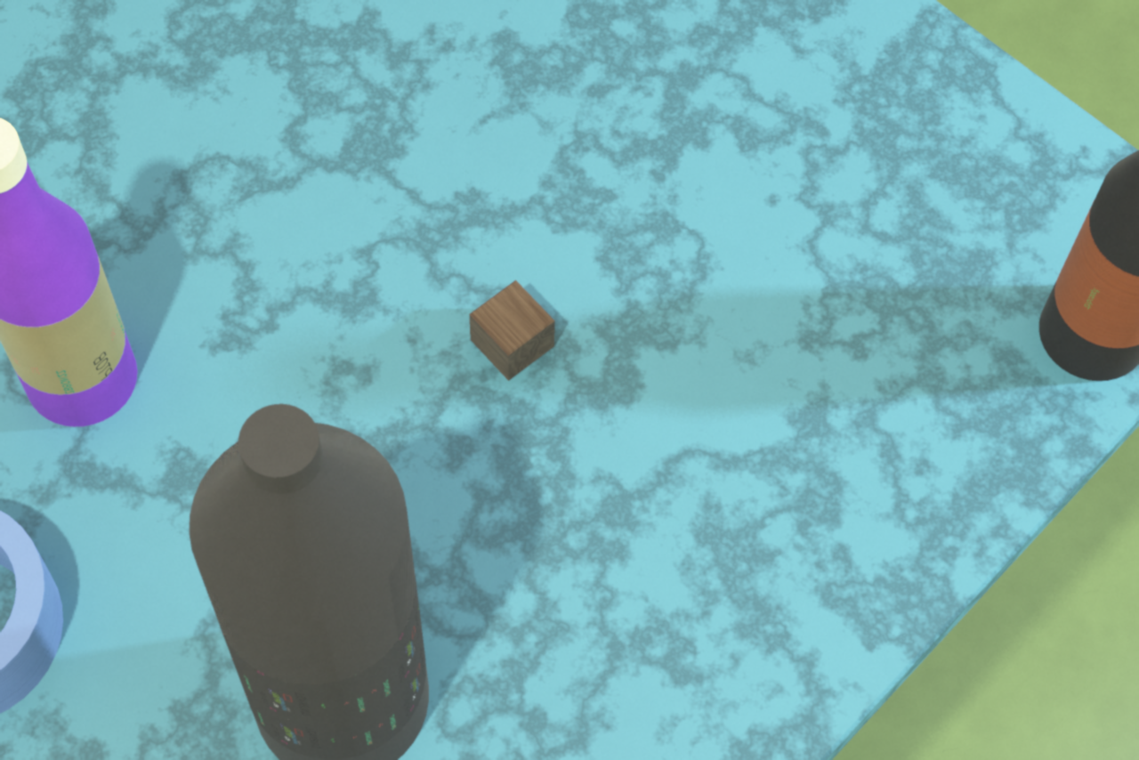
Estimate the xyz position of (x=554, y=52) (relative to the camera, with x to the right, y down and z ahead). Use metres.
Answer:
(-0.009, -0.191, 1.244)

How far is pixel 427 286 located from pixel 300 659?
0.338 m

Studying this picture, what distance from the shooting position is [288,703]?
94.2 centimetres

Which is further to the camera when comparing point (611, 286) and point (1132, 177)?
point (611, 286)

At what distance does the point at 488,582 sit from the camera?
1099 millimetres

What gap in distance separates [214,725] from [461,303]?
0.267 m

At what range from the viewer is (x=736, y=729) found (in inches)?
42.04

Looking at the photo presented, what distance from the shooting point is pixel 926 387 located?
1154mm

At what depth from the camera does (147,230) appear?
118.6 cm

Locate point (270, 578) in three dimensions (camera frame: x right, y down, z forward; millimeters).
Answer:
(-116, 77, 830)

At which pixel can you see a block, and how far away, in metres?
[512,330], 1.127 metres

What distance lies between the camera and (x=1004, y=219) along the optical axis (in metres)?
1.201

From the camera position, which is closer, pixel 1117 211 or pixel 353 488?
pixel 353 488

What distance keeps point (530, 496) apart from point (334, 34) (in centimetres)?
31.4

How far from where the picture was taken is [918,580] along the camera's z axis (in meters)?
1.105

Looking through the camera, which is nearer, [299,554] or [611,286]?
[299,554]

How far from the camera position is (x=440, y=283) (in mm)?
1175

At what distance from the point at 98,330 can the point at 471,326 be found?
0.652 feet
